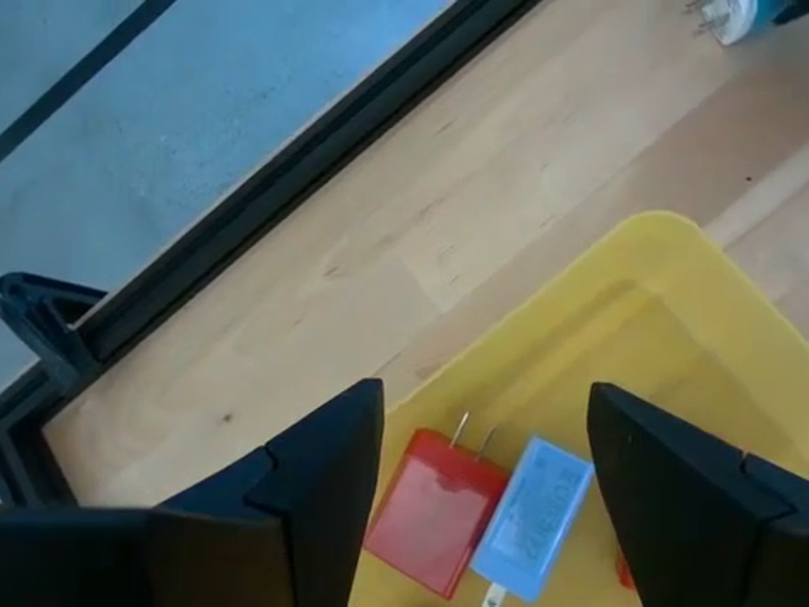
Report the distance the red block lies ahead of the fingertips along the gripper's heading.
Around 0.088 meters.

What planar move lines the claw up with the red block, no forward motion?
Left by 0.011 meters and down by 0.101 meters.

